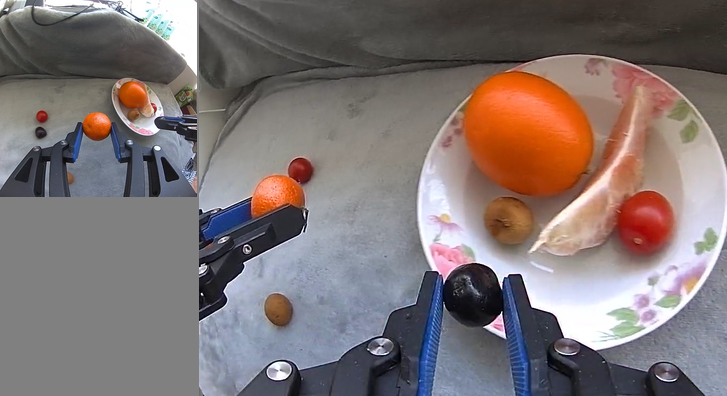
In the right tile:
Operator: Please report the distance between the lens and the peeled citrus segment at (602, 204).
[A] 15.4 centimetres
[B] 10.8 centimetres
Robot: A
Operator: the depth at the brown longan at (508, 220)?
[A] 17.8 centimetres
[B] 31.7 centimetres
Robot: A
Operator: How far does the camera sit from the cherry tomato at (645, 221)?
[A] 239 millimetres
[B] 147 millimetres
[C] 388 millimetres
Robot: B
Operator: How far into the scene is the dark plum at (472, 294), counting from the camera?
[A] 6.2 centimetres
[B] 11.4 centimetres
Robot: B
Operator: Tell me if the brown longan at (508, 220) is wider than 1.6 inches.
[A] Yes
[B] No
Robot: B
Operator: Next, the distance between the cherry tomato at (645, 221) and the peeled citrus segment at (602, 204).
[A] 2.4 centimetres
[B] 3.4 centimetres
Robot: A
